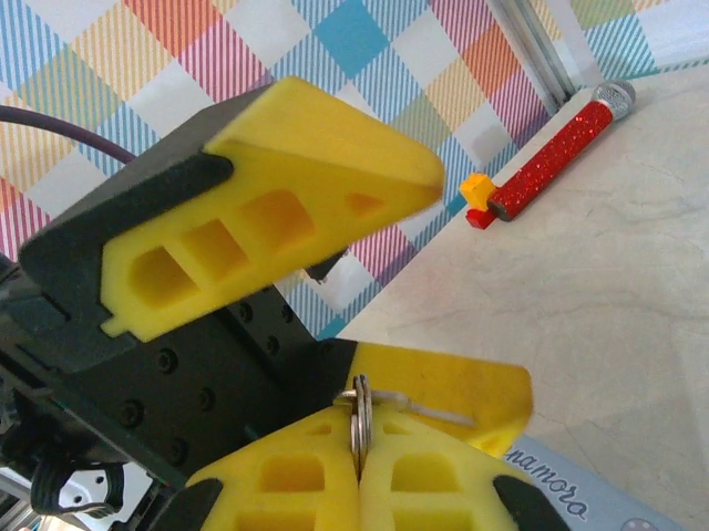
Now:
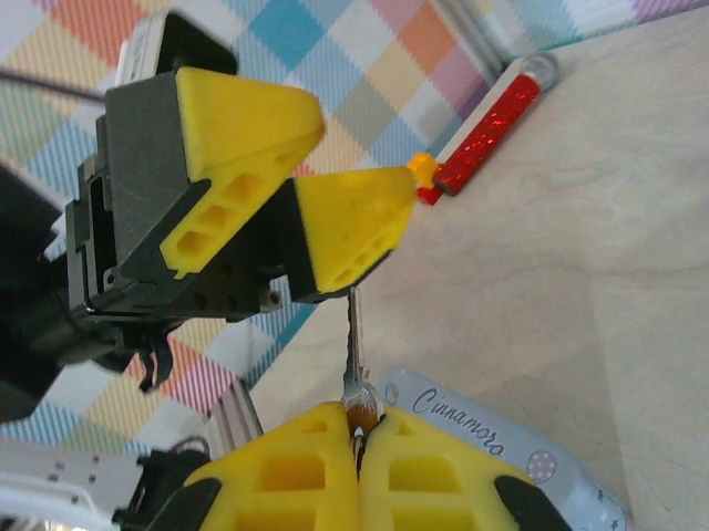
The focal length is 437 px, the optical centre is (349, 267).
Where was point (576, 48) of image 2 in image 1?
[653, 80]
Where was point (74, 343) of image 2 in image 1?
moved
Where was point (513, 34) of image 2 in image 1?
[582, 63]
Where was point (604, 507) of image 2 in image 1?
out of view
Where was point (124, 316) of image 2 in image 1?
moved
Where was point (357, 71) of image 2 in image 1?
[416, 85]
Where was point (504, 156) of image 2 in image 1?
[568, 184]
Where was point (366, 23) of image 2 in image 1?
[431, 39]
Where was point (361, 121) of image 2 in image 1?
[415, 136]
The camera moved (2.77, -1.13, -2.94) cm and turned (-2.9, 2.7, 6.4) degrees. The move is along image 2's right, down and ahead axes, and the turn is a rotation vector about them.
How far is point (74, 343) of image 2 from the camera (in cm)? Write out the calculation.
In image 1: it moved, so can't triangulate
Estimated depth ≈ 19.6 cm
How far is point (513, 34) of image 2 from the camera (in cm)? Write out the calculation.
In image 1: (582, 63)
Lens distortion: small
With the camera's turn undone = (582, 63) rotated by (2.9, -2.7, -6.4) degrees = (537, 16)
Shift in x = 537 − 513 = 24 px
Pixels from centre = 537 − 349 = 188 px
Depth = (focal length × move right − pixels from centre × move ahead) / shift = (437 × 2.77 − 188 × (-2.94)) / 24 = (1210.49 − (-552.72)) / 24 = 1763.21 / 24 = 73.5 cm
